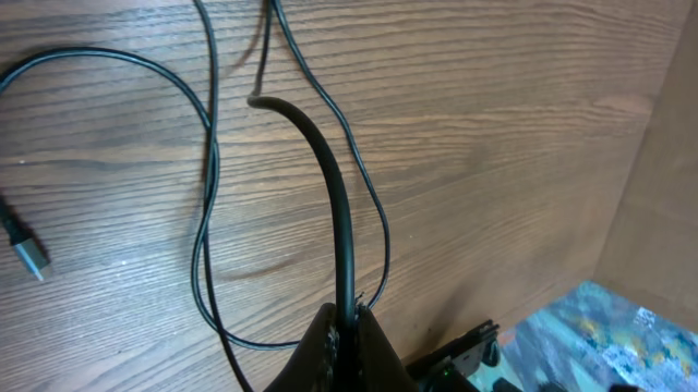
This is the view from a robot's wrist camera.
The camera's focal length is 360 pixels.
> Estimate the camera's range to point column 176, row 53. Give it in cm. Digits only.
22.3
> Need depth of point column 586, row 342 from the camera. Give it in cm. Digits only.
90.4
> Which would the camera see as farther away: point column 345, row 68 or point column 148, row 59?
point column 345, row 68
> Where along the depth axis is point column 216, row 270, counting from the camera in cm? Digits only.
29.3
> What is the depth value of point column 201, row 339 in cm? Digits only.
30.8
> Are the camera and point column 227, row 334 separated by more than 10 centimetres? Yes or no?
Yes.
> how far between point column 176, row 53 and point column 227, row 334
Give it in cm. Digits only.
23.8
